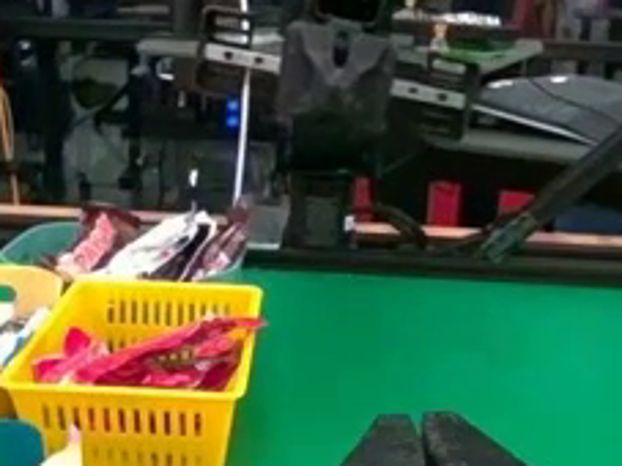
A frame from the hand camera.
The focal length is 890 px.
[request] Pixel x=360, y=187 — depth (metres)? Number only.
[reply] 1.095
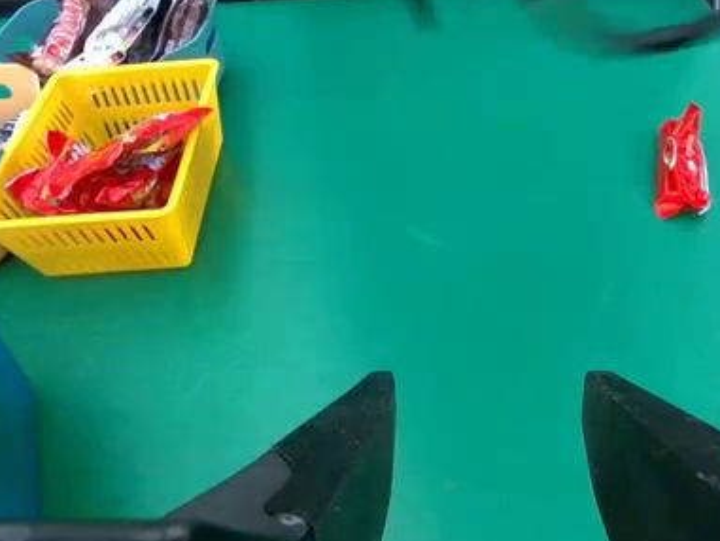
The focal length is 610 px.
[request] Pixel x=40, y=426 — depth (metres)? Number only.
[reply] 0.314
